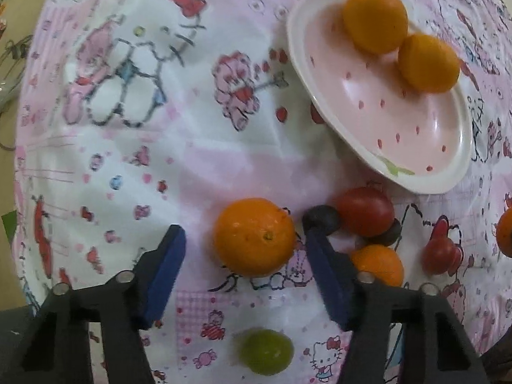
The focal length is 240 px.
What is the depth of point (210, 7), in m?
0.144
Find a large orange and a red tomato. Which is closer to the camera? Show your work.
Large orange: pixel (254, 237), depth ≈ 10.7 cm
Red tomato: pixel (365, 211), depth ≈ 12.9 cm
Depths: 10.7 < 12.9
Closer: large orange
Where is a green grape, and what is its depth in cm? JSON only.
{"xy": [266, 351], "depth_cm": 10.3}
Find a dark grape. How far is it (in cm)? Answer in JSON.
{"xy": [321, 218], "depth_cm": 13.3}
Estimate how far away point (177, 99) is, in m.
0.135
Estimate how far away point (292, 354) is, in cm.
10.6
